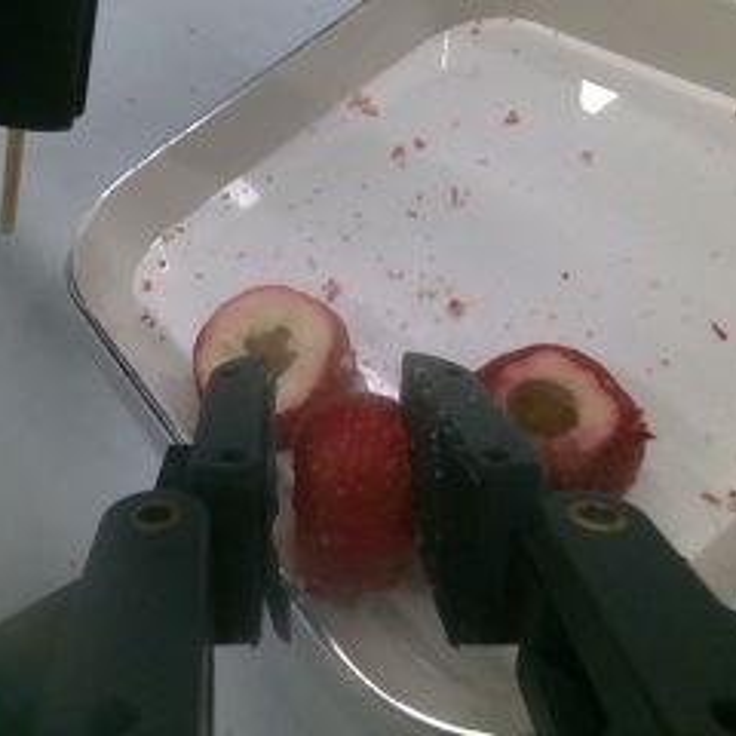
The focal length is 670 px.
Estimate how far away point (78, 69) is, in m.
0.093
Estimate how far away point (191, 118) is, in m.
0.204
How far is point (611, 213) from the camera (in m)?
0.140
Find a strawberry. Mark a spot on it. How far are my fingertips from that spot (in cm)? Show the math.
Where the fingertips would meet: at (327, 406), depth ≈ 11.2 cm
Strawberry: at (562, 397), depth ≈ 10.3 cm
Ahead = object depth − fingertip depth = 10.3 − 11.2 = -0.9 cm
Right of the fingertips ≈ 3.6 cm
Down from the fingertips ≈ -0.2 cm
Straight-line distance = √(ahead² + right² + down²) = √((-0.9)² + 3.6² + (-0.2)²) = 3.7 cm
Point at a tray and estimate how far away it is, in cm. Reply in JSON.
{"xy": [611, 176], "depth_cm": 14.5}
